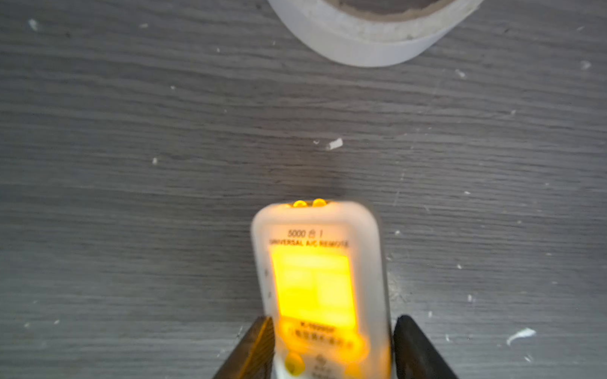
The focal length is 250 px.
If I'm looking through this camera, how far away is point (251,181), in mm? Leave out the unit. 109
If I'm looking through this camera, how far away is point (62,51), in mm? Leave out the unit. 102
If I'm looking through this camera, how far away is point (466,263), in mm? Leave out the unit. 114
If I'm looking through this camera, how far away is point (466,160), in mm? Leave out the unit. 107
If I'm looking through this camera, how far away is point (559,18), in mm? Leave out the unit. 98
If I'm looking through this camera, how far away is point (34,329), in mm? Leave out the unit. 117
